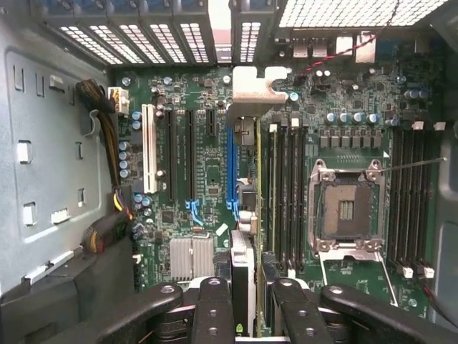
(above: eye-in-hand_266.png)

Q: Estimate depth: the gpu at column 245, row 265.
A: 12.8 centimeters.
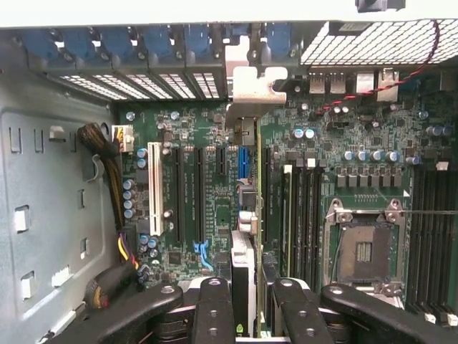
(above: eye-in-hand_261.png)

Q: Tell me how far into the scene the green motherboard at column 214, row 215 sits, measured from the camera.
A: 26.9 centimeters.
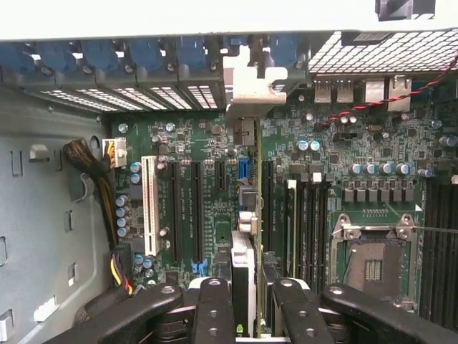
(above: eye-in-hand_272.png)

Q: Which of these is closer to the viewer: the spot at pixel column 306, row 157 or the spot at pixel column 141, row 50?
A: The spot at pixel column 141, row 50.
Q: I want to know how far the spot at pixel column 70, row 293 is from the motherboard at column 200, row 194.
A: 11.9 centimeters.
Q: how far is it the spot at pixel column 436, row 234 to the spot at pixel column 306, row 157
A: 13.5 centimeters.
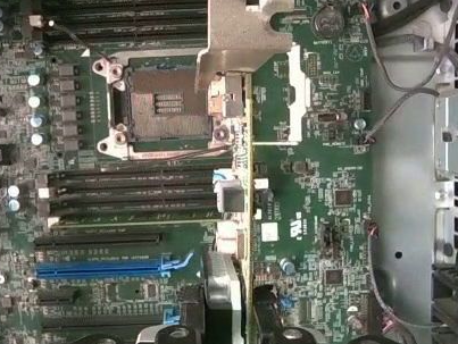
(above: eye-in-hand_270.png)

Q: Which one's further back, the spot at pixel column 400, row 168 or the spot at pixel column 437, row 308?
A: The spot at pixel column 400, row 168.
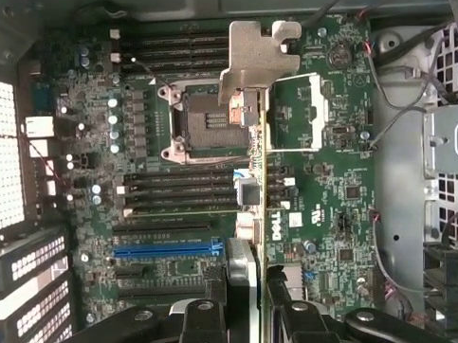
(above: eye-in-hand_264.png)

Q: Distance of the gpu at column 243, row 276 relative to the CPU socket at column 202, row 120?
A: 21.9 centimeters.
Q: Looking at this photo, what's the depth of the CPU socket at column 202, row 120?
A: 33.6 centimeters.
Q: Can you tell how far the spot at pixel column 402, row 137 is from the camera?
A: 35.5 centimeters.
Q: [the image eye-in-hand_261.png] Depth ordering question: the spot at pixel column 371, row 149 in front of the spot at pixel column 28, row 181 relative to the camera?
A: No.
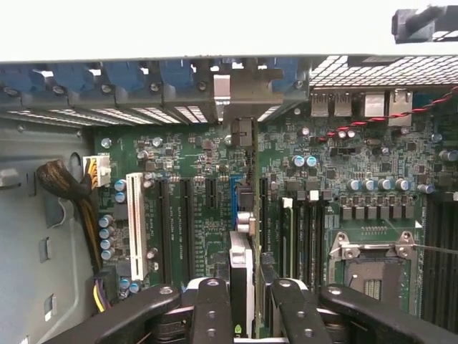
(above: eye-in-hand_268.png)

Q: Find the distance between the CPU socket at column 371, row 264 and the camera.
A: 23.6 centimeters.
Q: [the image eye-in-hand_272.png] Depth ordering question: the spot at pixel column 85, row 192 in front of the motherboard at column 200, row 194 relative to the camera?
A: Yes.
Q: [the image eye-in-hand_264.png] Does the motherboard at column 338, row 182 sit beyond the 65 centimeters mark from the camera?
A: No.
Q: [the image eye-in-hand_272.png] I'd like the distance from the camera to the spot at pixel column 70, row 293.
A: 19.6 centimeters.
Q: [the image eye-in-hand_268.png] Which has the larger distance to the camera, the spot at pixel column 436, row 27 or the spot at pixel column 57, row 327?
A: The spot at pixel column 57, row 327.
